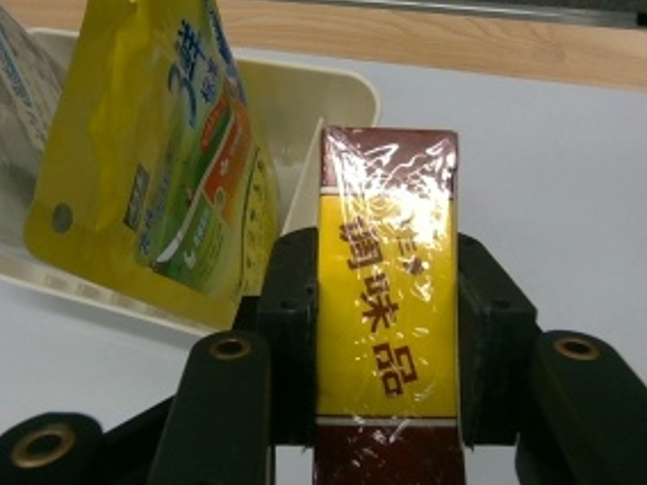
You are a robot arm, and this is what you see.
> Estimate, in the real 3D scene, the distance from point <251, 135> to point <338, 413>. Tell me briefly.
Just about 0.171 m.
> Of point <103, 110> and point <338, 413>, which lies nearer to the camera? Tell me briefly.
Point <338, 413>, I think.
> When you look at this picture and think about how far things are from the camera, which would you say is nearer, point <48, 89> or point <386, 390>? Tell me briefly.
That's point <386, 390>.
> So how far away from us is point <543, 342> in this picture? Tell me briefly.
0.071 m or so.
